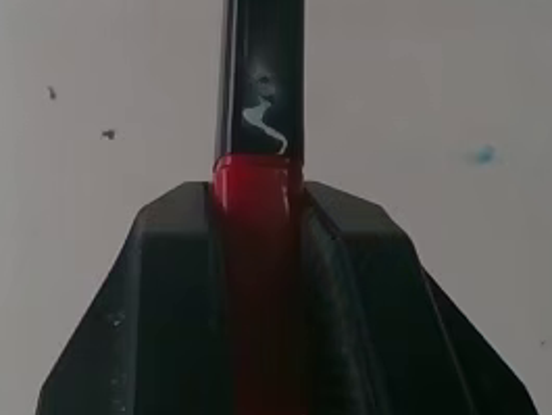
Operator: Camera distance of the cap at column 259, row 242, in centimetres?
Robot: 9.1 centimetres.
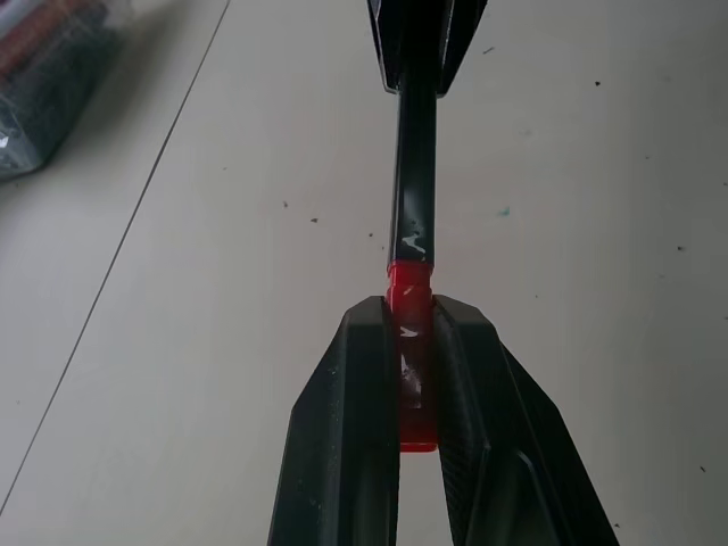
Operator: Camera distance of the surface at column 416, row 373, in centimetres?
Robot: 8.6 centimetres.
